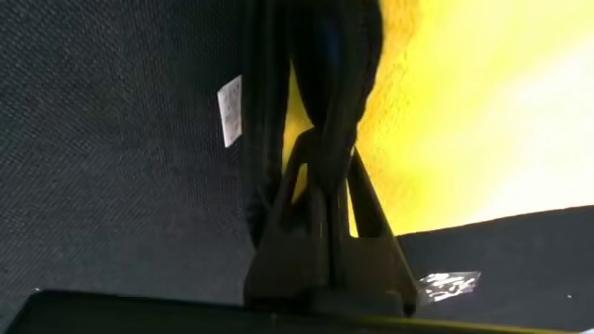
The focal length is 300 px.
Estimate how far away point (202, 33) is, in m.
0.109
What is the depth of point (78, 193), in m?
0.126
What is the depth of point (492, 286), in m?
0.248
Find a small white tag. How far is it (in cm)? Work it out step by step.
Position in the image: (229, 93)
Edge pixels: (229, 83), (230, 145)
Apparent size = √((230 − 229)² + (145 − 83)²) = 62 px
Actual size ≈ 2.7 cm
Depth = focal length × actual size ÷ apparent size = 300 × 2.7 ÷ 62 = 13.1 cm
